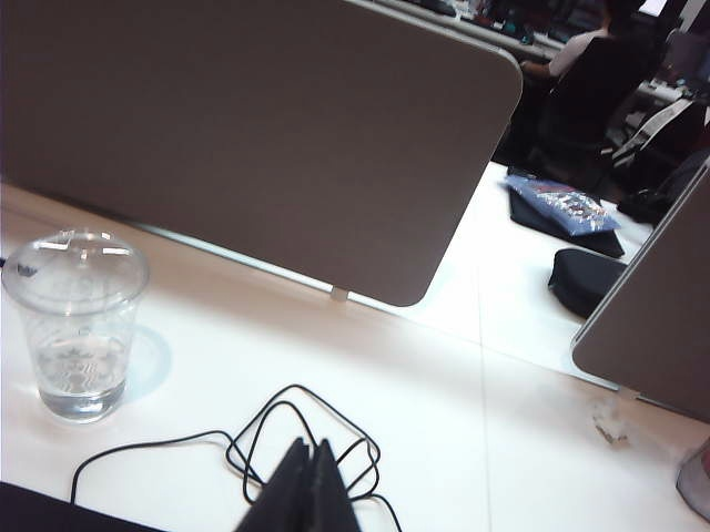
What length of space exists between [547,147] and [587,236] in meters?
2.017

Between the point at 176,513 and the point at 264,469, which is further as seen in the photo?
the point at 264,469

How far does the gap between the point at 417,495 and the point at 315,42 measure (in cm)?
42.9

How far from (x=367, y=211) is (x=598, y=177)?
9.110 feet

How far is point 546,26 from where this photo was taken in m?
3.418

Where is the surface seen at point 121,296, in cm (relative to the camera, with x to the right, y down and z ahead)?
(-17.4, 2.3, 36.8)

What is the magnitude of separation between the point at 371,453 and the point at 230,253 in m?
0.328

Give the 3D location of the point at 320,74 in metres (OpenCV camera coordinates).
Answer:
(-0.040, -0.182, 0.485)

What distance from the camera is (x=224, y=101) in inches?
20.47

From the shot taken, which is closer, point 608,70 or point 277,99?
point 277,99

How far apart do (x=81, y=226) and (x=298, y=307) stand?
0.289 m

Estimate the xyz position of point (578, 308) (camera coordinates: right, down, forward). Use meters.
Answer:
(0.337, 0.069, 0.785)

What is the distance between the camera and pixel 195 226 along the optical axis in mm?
624

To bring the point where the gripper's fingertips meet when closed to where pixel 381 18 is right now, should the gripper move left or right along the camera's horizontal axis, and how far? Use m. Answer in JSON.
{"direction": "right", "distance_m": 0.026}

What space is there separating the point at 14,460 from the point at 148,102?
358 mm

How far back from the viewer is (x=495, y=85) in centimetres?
46.2

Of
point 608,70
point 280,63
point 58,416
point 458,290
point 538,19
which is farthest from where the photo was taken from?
point 538,19

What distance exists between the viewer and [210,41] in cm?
48.8

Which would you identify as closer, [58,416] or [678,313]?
[58,416]

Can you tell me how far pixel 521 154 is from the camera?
9.841ft

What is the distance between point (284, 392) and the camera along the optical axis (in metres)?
0.515

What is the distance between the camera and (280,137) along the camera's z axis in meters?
0.532

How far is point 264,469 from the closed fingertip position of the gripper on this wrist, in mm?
384

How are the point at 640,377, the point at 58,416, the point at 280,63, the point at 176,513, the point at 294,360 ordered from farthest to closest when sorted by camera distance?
the point at 640,377 > the point at 294,360 > the point at 280,63 > the point at 58,416 > the point at 176,513

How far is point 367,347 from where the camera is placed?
1.982 feet

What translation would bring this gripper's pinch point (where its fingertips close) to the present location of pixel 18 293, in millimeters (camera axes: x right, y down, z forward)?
(-220, -18, 242)

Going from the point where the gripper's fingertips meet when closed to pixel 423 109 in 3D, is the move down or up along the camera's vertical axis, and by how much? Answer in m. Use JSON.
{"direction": "up", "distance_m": 0.187}
